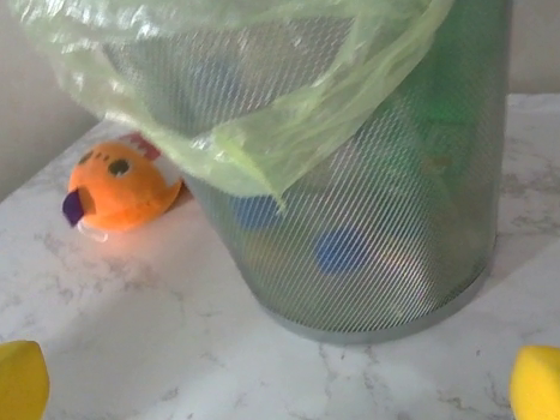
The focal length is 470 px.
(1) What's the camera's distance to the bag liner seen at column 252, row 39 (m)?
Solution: 0.166
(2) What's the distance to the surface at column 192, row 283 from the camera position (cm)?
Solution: 43.8
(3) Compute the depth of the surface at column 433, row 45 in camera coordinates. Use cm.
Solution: 19.9
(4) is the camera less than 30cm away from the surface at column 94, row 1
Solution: Yes.
